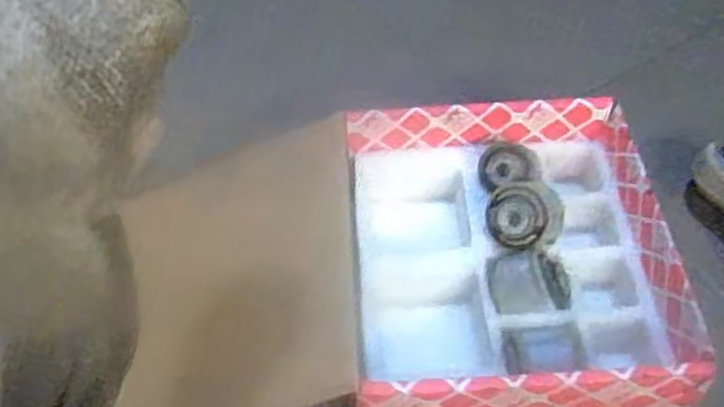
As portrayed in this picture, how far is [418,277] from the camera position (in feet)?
1.865

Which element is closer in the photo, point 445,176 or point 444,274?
point 444,274

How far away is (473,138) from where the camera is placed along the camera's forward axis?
2.021ft

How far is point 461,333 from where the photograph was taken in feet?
1.831

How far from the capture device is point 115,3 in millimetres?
141

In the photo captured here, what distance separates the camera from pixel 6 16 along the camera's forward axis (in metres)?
0.128

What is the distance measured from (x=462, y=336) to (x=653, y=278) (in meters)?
0.143

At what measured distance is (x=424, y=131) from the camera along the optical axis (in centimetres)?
60.3

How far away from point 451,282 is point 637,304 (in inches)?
5.25

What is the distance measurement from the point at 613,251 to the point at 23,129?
1.607ft

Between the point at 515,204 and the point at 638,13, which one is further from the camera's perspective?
the point at 638,13

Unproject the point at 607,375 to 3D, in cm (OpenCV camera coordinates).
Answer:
(14.6, 10.2, 44.2)

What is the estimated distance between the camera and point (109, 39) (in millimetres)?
138

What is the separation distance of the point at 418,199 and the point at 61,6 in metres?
0.512

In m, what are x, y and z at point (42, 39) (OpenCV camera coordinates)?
(-0.054, -0.028, 0.130)

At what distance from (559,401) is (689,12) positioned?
1.147m

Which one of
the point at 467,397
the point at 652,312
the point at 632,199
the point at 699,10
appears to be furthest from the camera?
the point at 699,10

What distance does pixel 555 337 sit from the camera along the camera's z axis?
513 mm

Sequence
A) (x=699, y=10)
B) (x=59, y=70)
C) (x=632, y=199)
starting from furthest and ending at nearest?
(x=699, y=10) > (x=632, y=199) > (x=59, y=70)

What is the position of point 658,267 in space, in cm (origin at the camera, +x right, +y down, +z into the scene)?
(21.2, 4.6, 53.1)

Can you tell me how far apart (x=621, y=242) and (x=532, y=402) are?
0.516 ft

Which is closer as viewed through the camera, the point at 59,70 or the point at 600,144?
the point at 59,70

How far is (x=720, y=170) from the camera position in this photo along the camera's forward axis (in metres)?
0.613
